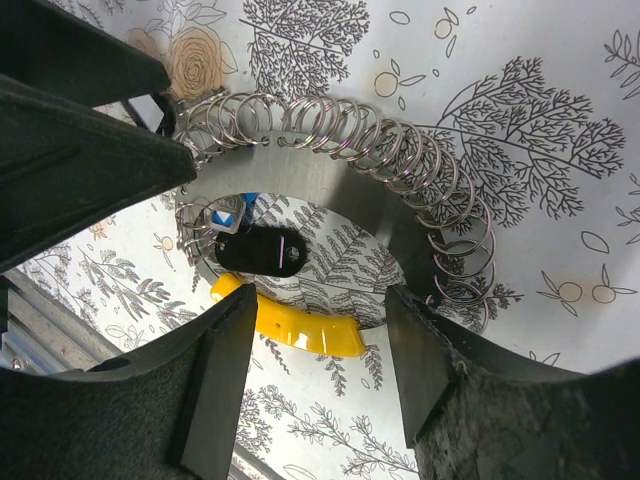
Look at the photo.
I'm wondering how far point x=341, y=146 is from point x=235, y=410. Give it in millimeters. 100 mm
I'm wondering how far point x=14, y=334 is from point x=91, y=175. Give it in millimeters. 302 mm
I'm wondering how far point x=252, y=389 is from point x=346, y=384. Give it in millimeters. 57 mm
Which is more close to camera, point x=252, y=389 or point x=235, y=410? point x=235, y=410
